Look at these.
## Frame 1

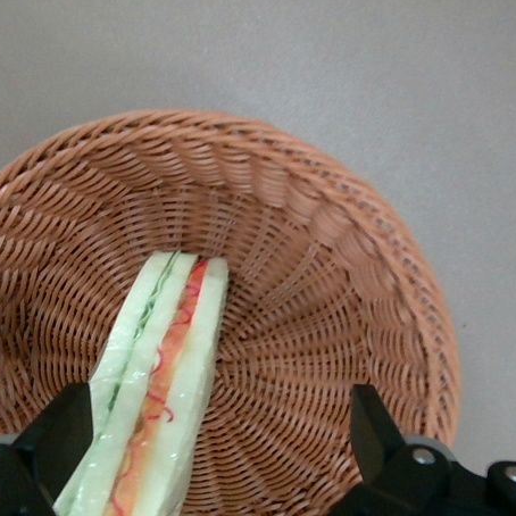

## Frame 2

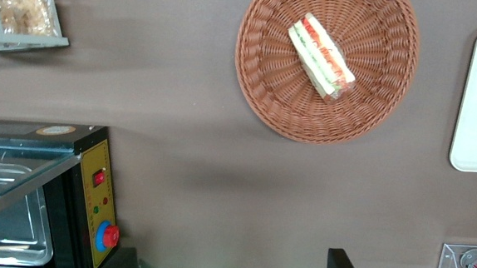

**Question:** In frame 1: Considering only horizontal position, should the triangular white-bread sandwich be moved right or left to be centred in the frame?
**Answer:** right

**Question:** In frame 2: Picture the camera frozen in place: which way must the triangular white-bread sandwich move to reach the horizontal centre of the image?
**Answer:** left

